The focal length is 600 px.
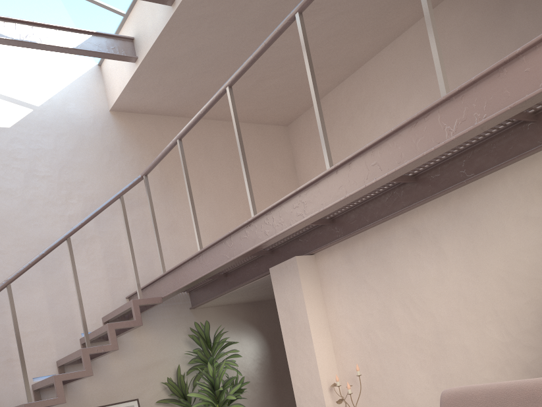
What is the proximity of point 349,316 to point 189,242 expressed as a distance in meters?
2.90

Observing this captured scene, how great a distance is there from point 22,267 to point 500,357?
3.74 m

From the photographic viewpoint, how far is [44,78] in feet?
21.8

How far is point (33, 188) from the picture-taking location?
6183 millimetres

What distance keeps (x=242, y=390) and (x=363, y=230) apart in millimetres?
2499

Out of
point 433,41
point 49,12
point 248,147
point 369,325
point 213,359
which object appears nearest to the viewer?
point 433,41

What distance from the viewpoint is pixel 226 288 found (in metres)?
5.96

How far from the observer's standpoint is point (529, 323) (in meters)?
3.18

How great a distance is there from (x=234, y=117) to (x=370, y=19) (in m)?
2.43

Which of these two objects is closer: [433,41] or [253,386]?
[433,41]

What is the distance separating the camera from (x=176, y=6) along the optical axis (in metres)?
5.48

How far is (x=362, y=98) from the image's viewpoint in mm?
7026

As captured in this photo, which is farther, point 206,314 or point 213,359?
point 206,314

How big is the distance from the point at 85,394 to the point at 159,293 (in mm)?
1281

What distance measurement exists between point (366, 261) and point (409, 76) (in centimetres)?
282

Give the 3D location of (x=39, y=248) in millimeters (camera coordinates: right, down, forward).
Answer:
(-2248, 446, 5995)

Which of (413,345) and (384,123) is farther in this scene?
(384,123)

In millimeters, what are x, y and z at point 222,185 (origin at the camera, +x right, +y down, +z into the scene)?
(-575, -191, 7373)

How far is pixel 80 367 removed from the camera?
5763mm

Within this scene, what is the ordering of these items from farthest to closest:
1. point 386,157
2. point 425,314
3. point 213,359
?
point 213,359 > point 425,314 > point 386,157

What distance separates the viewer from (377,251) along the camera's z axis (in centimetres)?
420

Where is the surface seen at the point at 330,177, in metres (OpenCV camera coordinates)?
(0.34, -0.14, 3.52)

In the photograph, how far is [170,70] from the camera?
6.38 m
